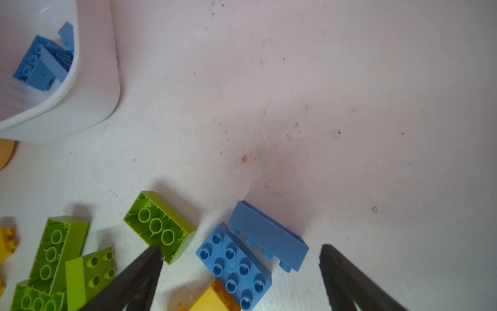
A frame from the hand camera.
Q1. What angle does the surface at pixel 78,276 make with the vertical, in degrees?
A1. 89

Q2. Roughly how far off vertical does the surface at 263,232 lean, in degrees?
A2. 89

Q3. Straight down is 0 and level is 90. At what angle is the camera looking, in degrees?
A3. 13

